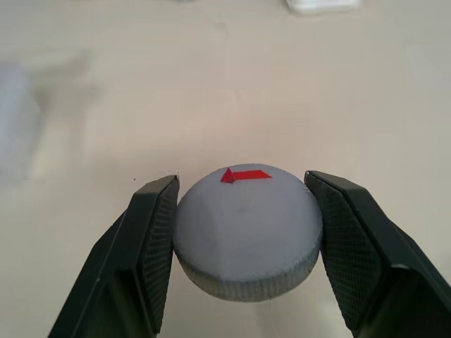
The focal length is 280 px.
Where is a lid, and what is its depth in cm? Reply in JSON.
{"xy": [246, 229], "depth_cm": 7.7}
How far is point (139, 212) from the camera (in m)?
0.069
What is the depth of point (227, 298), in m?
0.072
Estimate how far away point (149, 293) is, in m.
0.062
